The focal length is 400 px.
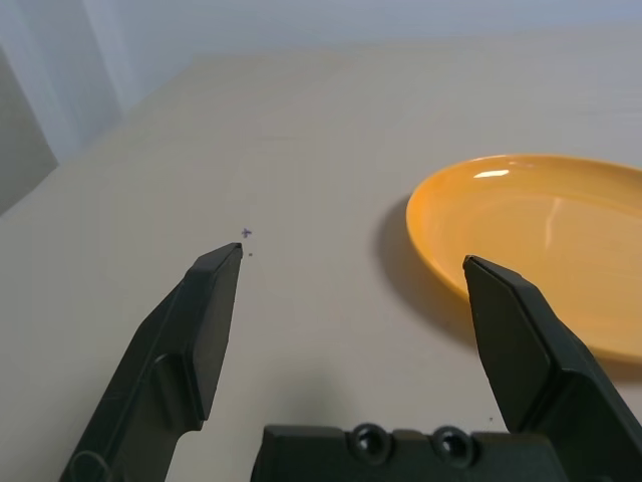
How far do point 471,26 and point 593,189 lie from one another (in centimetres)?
49.0

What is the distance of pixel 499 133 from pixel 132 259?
334 millimetres

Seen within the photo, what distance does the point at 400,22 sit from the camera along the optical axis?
0.64 meters

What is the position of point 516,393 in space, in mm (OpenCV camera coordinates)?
(45, 35, 91)

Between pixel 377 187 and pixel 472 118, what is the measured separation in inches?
6.59

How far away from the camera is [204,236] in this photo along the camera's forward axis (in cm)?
27.9

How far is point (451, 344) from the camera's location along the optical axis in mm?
190

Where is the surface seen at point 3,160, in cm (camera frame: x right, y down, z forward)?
(-44.9, -11.8, 55.6)

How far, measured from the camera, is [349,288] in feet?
0.74

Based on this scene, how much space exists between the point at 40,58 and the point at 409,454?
737 mm

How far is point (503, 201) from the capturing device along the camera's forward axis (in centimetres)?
27.4

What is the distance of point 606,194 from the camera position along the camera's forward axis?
10.61 inches

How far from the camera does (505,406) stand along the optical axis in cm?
9.6

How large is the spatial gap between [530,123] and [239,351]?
0.35 meters

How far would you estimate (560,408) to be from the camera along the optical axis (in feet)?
0.26

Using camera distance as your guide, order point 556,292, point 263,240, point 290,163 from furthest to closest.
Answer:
point 290,163
point 263,240
point 556,292

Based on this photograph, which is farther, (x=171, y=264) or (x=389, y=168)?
(x=389, y=168)

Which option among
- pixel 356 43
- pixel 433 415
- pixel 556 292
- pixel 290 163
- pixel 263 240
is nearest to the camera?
pixel 433 415

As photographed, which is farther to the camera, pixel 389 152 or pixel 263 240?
pixel 389 152

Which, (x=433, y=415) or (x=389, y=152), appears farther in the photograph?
(x=389, y=152)

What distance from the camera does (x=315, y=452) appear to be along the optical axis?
5.8cm

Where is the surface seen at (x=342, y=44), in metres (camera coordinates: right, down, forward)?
(0.036, -0.335, 0.664)

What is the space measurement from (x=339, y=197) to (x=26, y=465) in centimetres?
23.5
